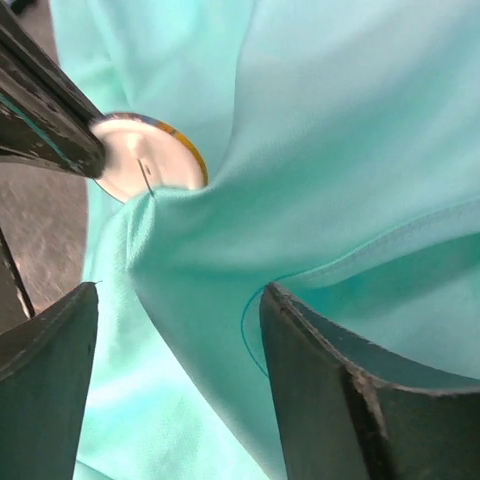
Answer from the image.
Relative to my fingers, the cloth at (392, 120) is on my right.
